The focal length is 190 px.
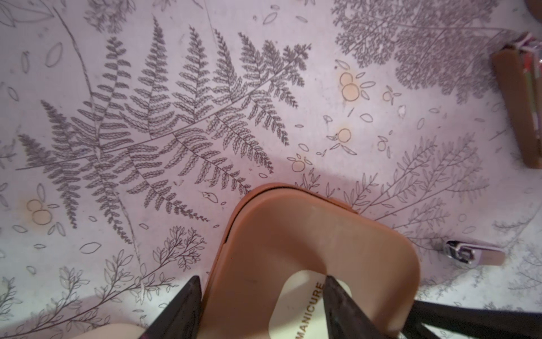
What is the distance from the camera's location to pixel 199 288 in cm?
8.2

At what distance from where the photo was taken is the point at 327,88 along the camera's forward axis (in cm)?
10.4

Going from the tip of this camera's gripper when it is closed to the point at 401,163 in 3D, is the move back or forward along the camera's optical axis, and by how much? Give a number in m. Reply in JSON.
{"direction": "forward", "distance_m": 0.020}

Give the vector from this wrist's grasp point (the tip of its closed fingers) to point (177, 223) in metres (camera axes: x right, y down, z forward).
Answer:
(-0.047, -0.026, 0.006)

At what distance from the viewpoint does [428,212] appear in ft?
0.399

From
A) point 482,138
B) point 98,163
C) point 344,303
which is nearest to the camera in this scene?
point 344,303

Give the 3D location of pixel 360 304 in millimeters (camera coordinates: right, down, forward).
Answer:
(47, 59, 93)

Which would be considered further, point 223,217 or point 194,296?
point 223,217

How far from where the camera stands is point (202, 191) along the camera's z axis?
0.101 metres

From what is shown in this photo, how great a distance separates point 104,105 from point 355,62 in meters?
0.130

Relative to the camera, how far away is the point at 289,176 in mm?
106

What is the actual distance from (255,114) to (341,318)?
0.092m

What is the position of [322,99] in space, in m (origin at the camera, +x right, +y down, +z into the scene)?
(0.031, -0.038, 0.104)

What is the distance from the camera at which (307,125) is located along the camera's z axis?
4.11 inches

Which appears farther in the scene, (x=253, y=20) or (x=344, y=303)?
(x=253, y=20)

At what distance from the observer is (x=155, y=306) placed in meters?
0.105

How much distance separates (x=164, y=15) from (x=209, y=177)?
0.248 feet

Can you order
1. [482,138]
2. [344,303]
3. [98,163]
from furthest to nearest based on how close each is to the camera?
[482,138], [98,163], [344,303]

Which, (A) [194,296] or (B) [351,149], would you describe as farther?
(B) [351,149]

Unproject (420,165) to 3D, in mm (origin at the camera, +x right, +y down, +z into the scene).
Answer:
(96, -5, 117)

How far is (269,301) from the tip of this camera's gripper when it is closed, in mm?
11

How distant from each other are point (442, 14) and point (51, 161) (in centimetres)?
21.9

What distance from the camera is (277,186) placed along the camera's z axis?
105 mm

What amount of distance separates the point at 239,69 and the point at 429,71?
0.362 feet

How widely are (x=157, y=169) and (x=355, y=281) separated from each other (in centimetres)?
11.0

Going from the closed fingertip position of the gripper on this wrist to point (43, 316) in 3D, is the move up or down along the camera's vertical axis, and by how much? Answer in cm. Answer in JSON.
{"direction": "down", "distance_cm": 1.8}

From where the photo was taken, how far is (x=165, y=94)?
0.094m
